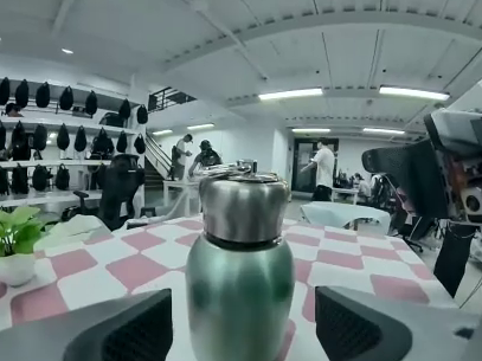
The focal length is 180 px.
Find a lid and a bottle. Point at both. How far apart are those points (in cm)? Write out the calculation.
Lid: pixel (245, 201), depth ≈ 8.4 cm
Bottle: pixel (239, 264), depth ≈ 8.7 cm
Difference across the image ≈ 3.2 cm
Depth difference = 8.7 - 8.4 = 0.3 cm
Straight-line distance = √(difference across the image² + depth difference²) = √(3.2² + 0.3²) = 3.2 cm
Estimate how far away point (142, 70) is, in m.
2.332
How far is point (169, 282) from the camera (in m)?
0.205
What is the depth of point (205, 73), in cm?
303.0
